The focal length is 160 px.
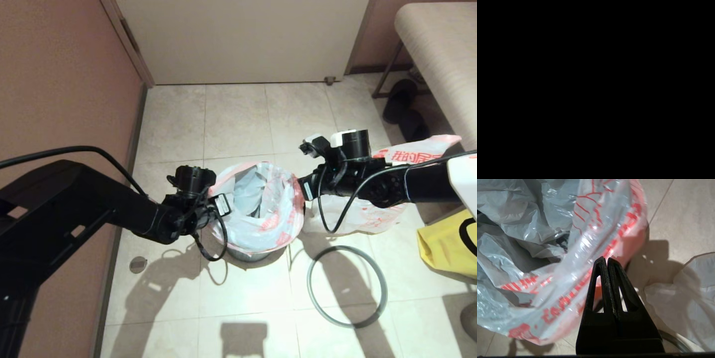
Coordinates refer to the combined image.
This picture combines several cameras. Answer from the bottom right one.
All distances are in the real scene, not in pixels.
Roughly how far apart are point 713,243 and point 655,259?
0.441ft

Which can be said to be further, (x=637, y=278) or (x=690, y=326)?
(x=637, y=278)

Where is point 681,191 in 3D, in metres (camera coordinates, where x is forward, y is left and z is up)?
(0.392, -0.211, 0.190)

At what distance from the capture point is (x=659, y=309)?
0.365 m

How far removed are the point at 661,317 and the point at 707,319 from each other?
0.331 feet

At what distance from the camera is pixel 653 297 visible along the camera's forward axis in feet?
1.254

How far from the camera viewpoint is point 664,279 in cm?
40.5

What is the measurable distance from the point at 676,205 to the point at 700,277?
190mm

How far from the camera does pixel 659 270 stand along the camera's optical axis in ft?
1.339

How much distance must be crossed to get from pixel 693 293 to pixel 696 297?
0.046 feet

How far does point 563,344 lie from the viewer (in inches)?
19.49

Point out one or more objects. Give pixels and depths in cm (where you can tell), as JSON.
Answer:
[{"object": "full trash bag", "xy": [713, 291], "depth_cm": 28.3}, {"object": "grey hoop", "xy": [673, 337]}]

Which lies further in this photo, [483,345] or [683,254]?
[483,345]

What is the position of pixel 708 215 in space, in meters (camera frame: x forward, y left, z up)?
(0.377, -0.266, 0.126)

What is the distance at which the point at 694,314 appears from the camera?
11.72 inches

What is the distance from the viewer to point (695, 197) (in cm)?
38.4

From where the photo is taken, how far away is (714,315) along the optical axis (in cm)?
25.7

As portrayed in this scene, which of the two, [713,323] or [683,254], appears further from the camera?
[683,254]
